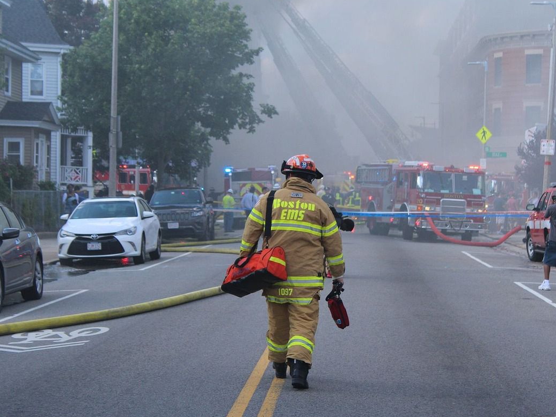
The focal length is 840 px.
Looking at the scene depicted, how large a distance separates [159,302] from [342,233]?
21.6 m

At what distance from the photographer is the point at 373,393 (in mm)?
6827

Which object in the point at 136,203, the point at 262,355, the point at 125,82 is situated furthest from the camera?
the point at 125,82

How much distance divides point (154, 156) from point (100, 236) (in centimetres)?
2004

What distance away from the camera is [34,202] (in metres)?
28.6

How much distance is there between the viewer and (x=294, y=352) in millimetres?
6506

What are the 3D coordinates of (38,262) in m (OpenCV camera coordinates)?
(-3.83, 0.87, 13.34)

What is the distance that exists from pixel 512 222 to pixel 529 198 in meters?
6.37

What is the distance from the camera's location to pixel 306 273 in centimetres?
669

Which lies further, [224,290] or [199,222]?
[199,222]

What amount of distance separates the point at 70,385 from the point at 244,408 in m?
1.74

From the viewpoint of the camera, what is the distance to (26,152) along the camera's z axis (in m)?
36.0

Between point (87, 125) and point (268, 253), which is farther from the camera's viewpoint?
point (87, 125)

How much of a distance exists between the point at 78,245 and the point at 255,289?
12239mm

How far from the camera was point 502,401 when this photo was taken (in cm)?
667

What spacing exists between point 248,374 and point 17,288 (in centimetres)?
602

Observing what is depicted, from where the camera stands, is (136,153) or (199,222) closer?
(199,222)

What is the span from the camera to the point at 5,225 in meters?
12.5

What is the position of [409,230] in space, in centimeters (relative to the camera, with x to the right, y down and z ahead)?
(461, 77, 2924)

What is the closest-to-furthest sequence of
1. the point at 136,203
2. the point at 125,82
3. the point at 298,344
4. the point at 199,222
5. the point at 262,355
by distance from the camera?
the point at 298,344 → the point at 262,355 → the point at 136,203 → the point at 199,222 → the point at 125,82

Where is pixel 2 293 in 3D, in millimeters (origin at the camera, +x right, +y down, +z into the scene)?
(-3817, 1174, 11547)

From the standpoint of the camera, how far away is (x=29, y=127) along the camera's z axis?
35973 millimetres

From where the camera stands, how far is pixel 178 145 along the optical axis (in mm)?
37466
